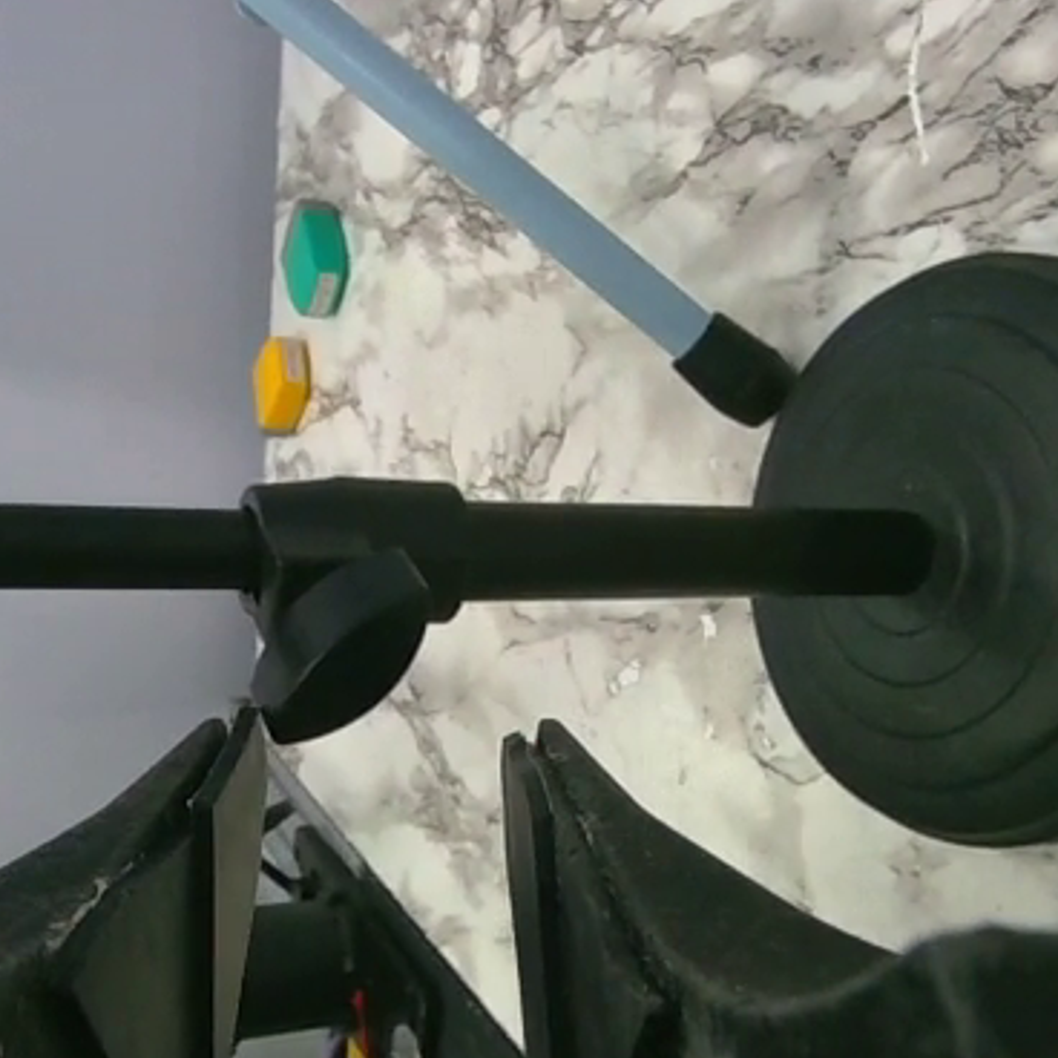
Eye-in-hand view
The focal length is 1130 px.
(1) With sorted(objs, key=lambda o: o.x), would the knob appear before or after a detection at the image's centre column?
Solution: Before
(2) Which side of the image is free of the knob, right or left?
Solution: Right
